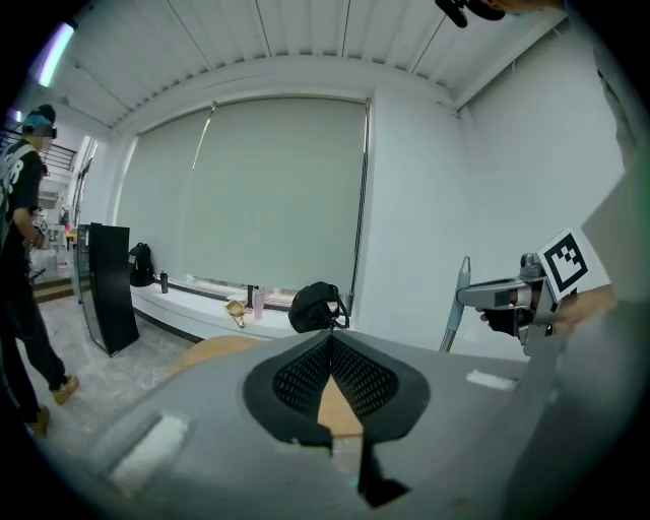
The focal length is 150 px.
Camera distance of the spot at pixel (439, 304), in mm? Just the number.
1095
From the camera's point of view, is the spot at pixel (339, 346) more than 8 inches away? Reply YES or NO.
NO.
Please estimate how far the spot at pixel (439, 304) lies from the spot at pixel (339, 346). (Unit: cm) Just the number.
140.2
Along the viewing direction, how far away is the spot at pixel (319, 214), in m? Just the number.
1.240
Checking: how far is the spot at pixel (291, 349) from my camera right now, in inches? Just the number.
3.3
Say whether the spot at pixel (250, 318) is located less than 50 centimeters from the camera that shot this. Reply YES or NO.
NO.
